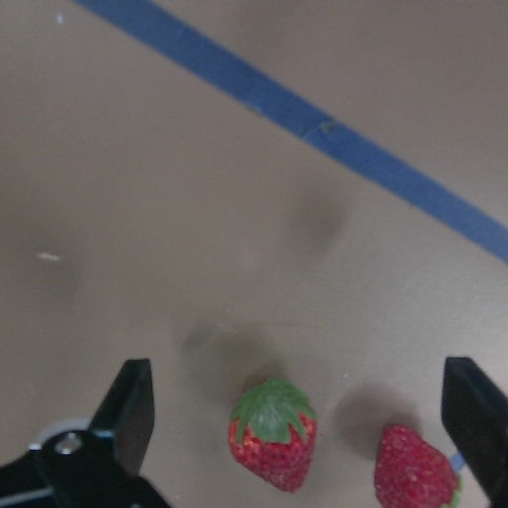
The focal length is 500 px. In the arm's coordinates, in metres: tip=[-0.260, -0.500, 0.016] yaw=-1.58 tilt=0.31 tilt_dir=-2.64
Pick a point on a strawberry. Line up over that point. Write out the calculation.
Strawberry: pixel (271, 428)
Where the gripper would land: (286, 342)
Gap right in the image ~ -0.010 m
Gap up in the image ~ -0.015 m
Image right, in the arm's axes = (cos(yaw), sin(yaw)) = (cos(-1.58), sin(-1.58)) = (-0.009, -1.000)
Image up, in the arm's axes = (-sin(yaw), cos(yaw)) = (1.000, -0.009)
Move = gap right * image right + gap up * image up = -0.010 * (-0.009, -1.000) + (-0.015) * (1.000, -0.009) = (-0.015, 0.010) m
New position = tip + move = (-0.260, -0.500) + (-0.015, 0.010) = (-0.275, -0.490) m
Length of the move = sqrt((-0.015)**2 + 0.010**2) = 0.018 m
Already lined up (within 0.02 m)? 0.018 < 0.02, so yes
